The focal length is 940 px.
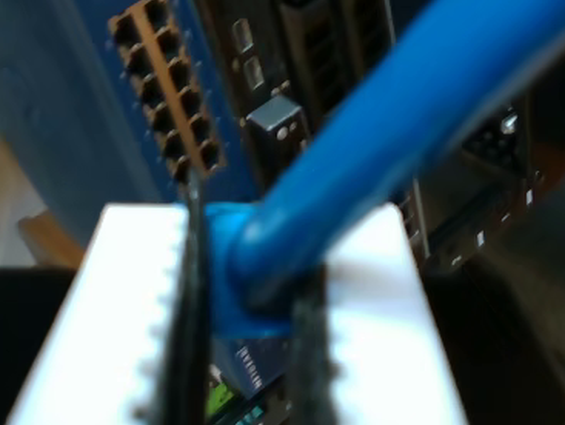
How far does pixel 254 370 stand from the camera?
0.482 meters

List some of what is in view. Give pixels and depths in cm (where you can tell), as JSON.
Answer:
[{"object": "blue network switch", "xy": [36, 42], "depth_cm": 38.7}, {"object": "cable", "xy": [450, 73]}]

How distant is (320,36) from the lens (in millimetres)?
393

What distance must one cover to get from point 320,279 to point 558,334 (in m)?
1.105

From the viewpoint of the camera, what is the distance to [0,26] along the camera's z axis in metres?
0.413

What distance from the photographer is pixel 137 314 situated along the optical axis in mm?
86

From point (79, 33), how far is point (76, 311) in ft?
0.882

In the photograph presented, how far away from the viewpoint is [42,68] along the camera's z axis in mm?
403

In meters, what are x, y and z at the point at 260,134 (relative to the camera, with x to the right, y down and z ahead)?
(-0.009, -0.032, 0.388)

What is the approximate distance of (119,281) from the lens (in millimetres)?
91

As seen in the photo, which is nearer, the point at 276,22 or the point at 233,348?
the point at 276,22

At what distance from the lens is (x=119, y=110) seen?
0.358m

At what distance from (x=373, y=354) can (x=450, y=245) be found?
486mm

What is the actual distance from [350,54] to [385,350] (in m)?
0.335

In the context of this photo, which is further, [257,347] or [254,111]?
[257,347]

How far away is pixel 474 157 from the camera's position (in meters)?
0.607

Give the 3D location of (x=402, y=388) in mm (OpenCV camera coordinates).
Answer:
(10, 15, 77)

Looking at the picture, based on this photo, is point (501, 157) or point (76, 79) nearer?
point (76, 79)
